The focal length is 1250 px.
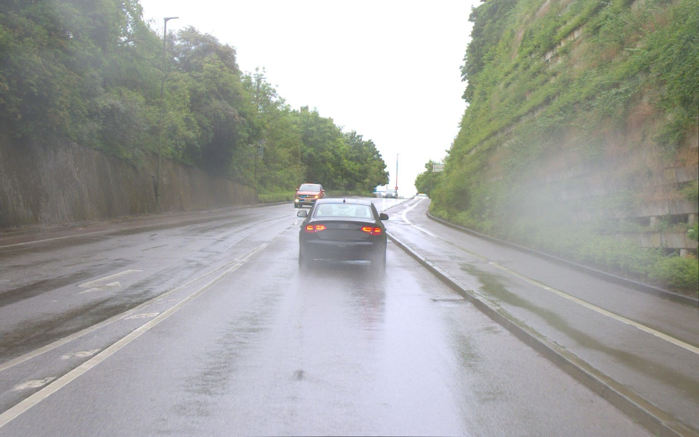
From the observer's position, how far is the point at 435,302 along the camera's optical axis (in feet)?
57.7

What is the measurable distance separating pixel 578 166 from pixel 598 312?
54.7 ft

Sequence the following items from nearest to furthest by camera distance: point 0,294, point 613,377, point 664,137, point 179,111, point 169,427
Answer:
point 169,427, point 613,377, point 0,294, point 664,137, point 179,111

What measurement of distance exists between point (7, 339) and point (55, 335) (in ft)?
2.32

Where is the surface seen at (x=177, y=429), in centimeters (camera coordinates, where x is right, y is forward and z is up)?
(-112, 821, -141)

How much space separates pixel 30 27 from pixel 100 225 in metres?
7.14

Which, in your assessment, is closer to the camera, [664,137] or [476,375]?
[476,375]

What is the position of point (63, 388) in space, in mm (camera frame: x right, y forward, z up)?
(-2182, 9610, -1335)

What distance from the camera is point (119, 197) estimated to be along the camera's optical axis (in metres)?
43.6

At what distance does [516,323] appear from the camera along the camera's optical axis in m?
14.7

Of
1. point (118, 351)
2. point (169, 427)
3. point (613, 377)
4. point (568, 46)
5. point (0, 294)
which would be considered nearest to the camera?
point (169, 427)

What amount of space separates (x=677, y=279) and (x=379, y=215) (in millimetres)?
6342

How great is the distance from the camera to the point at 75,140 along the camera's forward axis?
39.7m

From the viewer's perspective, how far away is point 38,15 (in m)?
35.7

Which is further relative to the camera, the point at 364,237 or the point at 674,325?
the point at 364,237

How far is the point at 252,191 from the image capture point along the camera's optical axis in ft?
240

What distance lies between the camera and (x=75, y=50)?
123ft

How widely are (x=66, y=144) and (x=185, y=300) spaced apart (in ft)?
73.1

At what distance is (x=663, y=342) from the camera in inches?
492

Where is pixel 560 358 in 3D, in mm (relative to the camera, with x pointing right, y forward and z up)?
(2008, 11750, -1351)

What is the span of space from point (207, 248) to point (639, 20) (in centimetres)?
1150

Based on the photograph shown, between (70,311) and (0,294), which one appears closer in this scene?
(70,311)

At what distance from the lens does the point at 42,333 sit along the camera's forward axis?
509 inches
